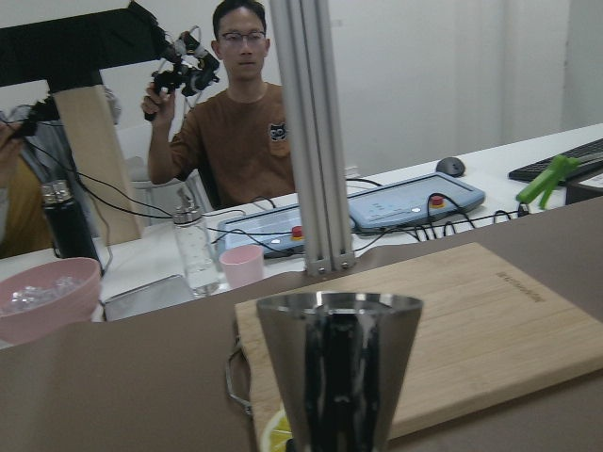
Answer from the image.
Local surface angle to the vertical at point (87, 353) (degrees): 90
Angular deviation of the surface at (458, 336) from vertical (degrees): 89
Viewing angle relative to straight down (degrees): 67
